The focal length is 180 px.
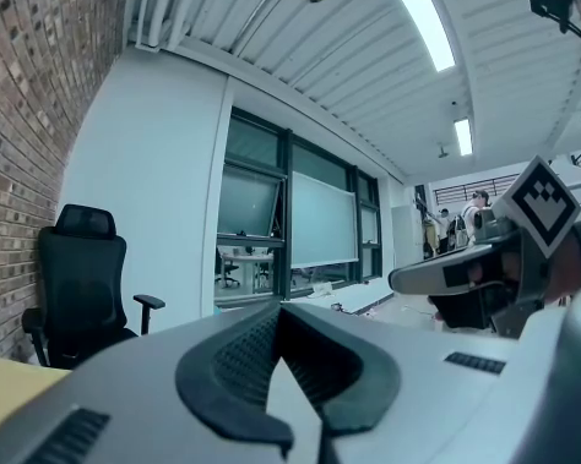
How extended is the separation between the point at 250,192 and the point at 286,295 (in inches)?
49.42

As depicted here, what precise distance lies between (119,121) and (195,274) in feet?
4.16

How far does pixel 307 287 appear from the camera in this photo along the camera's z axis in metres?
2.49

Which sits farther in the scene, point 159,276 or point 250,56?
point 250,56

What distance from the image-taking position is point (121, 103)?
853mm

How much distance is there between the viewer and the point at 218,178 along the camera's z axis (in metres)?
1.38

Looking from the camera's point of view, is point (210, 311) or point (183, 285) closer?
point (183, 285)

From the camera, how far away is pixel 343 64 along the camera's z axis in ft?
4.90

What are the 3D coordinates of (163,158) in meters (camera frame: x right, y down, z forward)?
(-0.917, -0.524, 1.099)

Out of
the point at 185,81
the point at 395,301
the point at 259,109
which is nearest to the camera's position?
the point at 185,81

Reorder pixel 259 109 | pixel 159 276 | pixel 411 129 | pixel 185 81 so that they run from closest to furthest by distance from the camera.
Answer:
pixel 159 276 → pixel 185 81 → pixel 259 109 → pixel 411 129

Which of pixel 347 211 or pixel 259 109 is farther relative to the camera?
pixel 347 211

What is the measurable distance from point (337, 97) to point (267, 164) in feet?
4.32

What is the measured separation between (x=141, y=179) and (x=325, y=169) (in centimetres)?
258.2

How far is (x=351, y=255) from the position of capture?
3150mm

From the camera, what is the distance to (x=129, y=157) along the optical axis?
93.8 centimetres

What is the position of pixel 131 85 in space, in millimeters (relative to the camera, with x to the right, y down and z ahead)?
(-1230, -1133, 876)

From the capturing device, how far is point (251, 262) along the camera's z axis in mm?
2030

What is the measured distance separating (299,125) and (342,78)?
2.659 ft

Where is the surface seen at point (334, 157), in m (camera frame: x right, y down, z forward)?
(0.774, -1.298, 3.037)

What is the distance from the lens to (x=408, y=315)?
2.42m

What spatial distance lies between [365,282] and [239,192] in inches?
105.46

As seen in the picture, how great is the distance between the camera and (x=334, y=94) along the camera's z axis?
1980 millimetres
